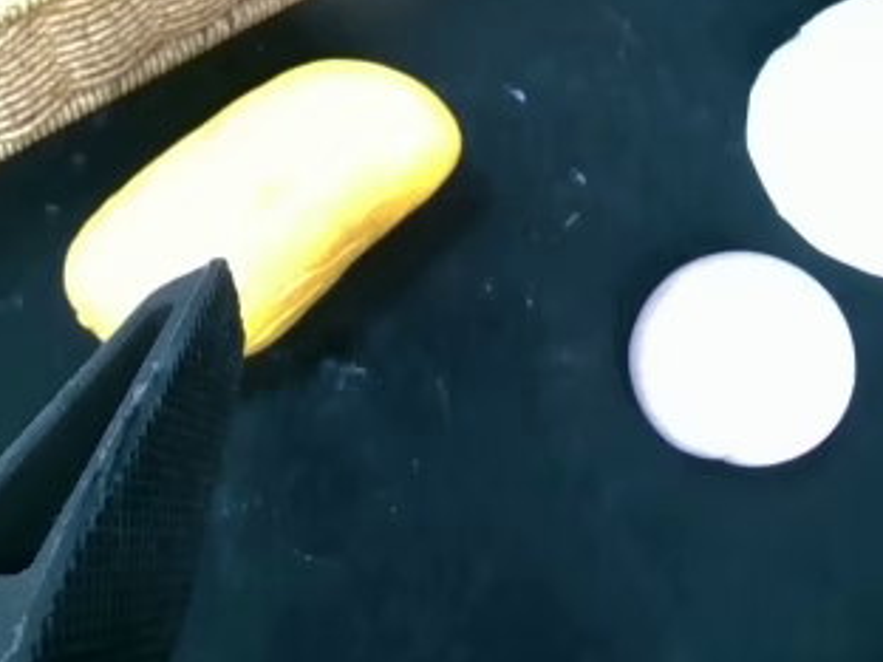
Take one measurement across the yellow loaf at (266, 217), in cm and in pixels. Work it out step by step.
Real span ≈ 5.5 cm
Edges: (193, 133), (327, 286)
Span in the image = sqrt((327 - 193)^2 + (286 - 133)^2) = 203 px
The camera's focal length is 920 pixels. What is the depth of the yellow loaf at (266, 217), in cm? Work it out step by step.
Distance = focal length * real span / span in the image = 920 * 5.5 / 203 = 24.9 cm
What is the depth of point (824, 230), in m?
0.33
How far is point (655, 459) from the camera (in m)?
0.30
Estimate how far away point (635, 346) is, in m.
0.29
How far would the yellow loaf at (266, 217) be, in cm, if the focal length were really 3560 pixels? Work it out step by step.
Distance = focal length * real span / span in the image = 3560 * 5.5 / 203 = 96.5 cm
